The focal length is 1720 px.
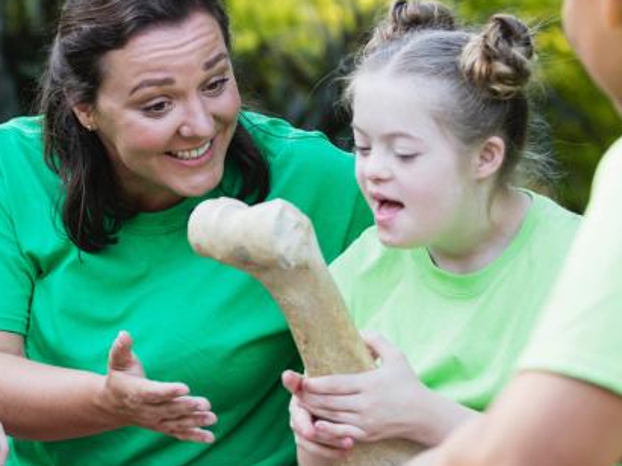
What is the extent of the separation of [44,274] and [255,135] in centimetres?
52

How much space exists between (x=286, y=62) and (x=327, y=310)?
3.88 metres

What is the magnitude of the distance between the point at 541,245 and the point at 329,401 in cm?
57

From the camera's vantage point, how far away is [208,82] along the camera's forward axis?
330cm

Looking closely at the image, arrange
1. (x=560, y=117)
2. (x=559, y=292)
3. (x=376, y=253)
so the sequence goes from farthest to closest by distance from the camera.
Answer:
(x=560, y=117), (x=376, y=253), (x=559, y=292)

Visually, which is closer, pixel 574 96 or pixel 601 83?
pixel 601 83

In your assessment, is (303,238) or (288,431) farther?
(288,431)

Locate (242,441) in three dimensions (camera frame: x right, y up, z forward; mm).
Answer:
(-134, -412, 3415)

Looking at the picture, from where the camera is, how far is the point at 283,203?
2.82m

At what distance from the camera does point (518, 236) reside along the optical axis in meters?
3.18

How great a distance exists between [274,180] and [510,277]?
616mm

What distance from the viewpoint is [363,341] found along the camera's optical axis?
2.90 metres

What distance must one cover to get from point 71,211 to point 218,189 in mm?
300

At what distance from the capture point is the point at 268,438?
11.3 feet

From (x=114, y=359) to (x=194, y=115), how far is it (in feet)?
1.76

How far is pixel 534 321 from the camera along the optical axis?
3.05 m

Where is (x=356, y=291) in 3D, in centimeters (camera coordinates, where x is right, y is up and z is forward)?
(9, -11, 329)

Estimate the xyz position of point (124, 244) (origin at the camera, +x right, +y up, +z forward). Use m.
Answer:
(-0.37, -0.02, 3.46)

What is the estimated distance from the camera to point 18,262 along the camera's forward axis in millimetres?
3461

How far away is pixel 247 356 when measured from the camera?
3393mm

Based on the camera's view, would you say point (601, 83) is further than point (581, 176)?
No

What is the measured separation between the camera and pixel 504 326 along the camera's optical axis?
308 cm

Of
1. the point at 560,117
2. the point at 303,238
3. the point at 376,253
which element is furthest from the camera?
the point at 560,117
